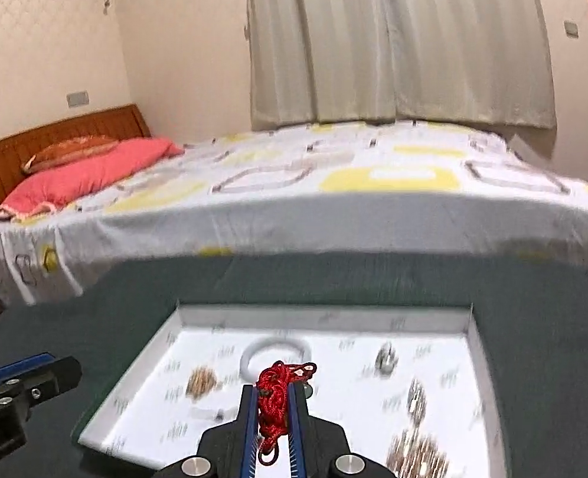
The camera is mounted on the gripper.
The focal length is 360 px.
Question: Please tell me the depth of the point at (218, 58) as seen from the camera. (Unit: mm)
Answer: Around 1974mm.

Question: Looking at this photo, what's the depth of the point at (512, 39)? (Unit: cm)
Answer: Around 141.1cm.

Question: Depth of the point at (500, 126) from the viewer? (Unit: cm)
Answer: Around 165.1cm.

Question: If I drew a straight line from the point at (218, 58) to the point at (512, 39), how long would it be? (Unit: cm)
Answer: Around 164.6cm.

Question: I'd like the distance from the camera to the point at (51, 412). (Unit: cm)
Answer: Around 28.9cm.

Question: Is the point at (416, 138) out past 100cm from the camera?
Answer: Yes.

